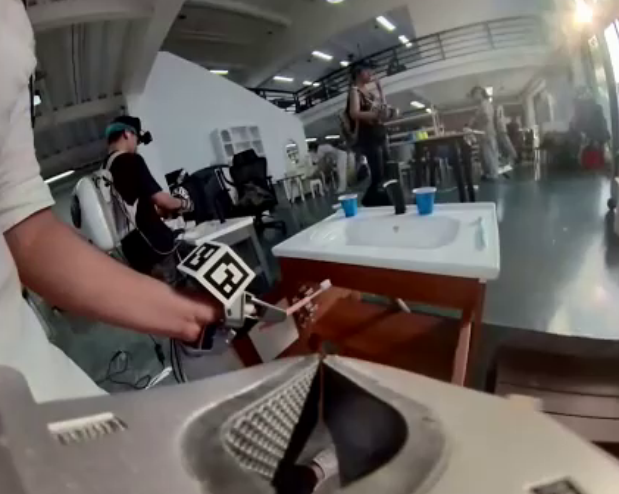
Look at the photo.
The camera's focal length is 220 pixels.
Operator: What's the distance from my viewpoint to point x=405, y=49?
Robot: 4.09 metres.
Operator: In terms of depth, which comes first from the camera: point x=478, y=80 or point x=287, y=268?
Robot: Point x=287, y=268.
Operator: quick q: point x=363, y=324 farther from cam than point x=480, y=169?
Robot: No.
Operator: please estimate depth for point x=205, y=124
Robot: 3.42 metres.
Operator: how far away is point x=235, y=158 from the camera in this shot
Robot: 2.74 metres.
